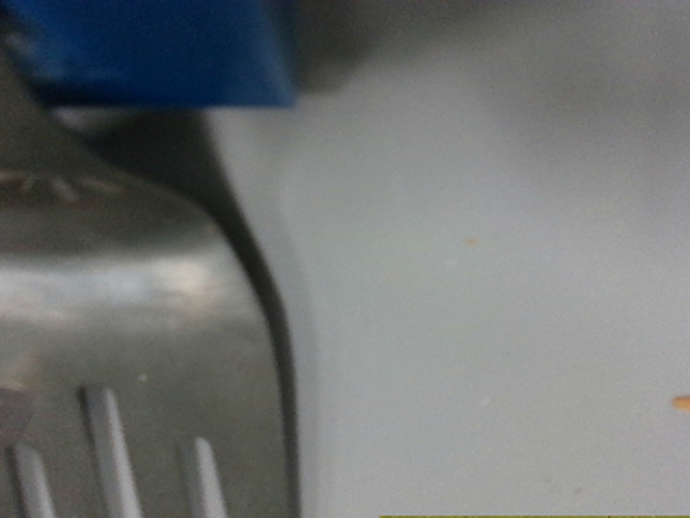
[INFO] d(the point at (244,130), the point at (102,279)) (mm): 23
[INFO] viewer distance to the point at (255,447) (mm): 82
[INFO] distance between the point at (274,195) and the point at (253,119) (mm): 9
[INFO] straight-line distance the point at (619,249) to the point at (514,333) (mm): 16
[INFO] camera range to the point at (244,130) (mm): 73
[INFO] camera depth of the point at (274,195) (mm): 75
[INFO] the point at (102,279) depth (mm): 74
[INFO] viewer distance to the point at (253,119) (mm): 72
